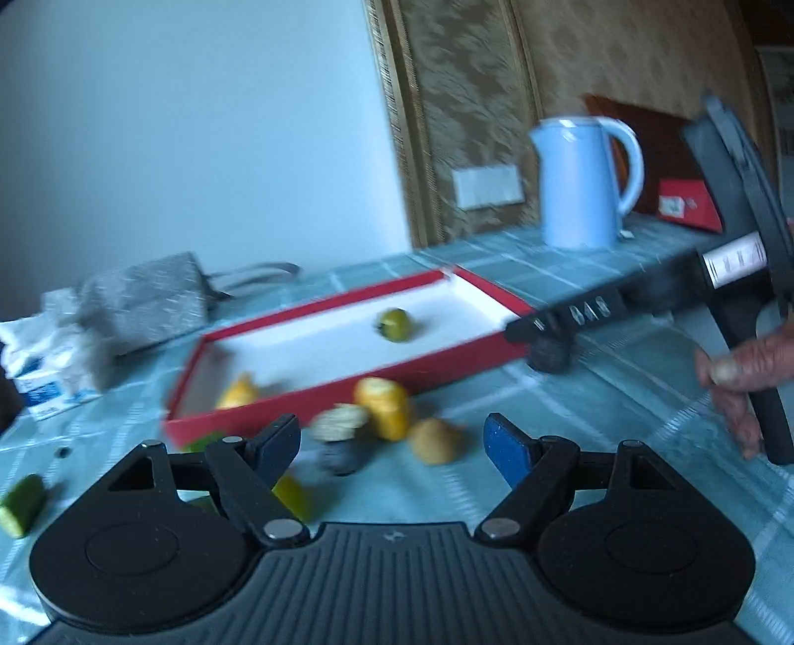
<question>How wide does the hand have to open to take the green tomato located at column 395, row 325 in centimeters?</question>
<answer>3.5 cm</answer>
